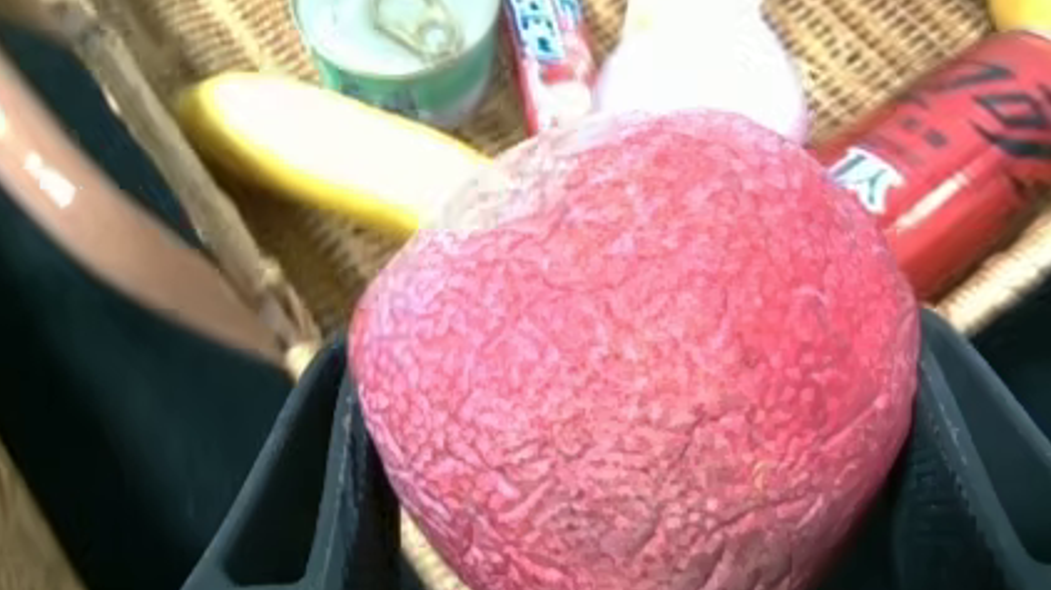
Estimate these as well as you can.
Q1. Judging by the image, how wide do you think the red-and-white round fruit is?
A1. Just about 6.2 cm.

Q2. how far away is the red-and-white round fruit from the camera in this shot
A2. 8.1 cm.

